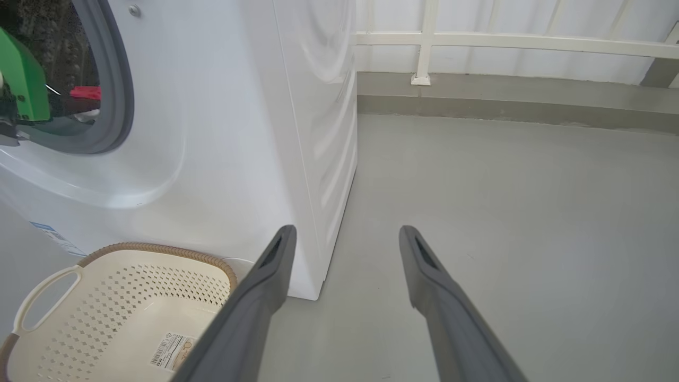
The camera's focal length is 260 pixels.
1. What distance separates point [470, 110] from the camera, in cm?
I'd estimate 84.1cm.
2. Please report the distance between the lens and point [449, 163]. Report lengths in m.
That's 0.700m.
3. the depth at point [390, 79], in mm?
960mm or so.
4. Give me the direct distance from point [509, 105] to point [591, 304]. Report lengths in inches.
Straight line: 24.4in.
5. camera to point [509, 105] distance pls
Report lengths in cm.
Its depth is about 80.0cm.
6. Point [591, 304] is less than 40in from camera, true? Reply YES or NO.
YES.
